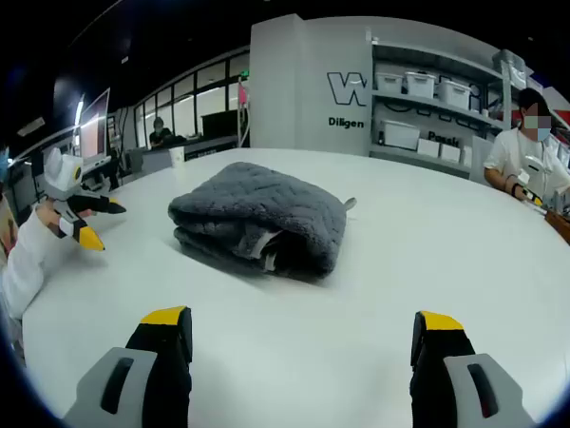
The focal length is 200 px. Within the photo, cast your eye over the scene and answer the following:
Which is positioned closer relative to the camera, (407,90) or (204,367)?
(204,367)

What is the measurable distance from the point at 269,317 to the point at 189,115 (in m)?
4.971

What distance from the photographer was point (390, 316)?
14.0 cm

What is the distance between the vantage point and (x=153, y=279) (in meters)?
0.187

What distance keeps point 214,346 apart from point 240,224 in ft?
0.372

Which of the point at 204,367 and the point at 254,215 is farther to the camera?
the point at 254,215

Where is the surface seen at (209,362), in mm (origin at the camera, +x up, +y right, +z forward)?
(-108, -57, 110)

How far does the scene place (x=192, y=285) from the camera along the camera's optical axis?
0.603 ft

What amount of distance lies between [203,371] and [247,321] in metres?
0.059

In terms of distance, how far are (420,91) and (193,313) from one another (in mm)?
2098

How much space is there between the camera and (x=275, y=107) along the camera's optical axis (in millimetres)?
2509

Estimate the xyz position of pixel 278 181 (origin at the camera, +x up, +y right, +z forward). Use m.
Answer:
(0.039, -0.007, 0.236)

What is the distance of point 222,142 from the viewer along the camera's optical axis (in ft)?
8.651

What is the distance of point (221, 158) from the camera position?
2.937ft

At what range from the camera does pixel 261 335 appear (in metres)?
0.136

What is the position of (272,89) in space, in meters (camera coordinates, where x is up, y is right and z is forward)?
(1.716, -0.196, 2.401)

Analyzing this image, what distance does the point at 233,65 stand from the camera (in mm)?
3003

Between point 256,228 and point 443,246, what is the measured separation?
260 mm

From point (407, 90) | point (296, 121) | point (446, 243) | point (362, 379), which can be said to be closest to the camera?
point (362, 379)

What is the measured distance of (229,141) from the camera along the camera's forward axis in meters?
2.725

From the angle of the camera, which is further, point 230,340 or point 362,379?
point 230,340

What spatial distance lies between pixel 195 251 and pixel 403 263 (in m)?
0.257

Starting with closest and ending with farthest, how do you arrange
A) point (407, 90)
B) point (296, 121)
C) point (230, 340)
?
point (230, 340), point (407, 90), point (296, 121)
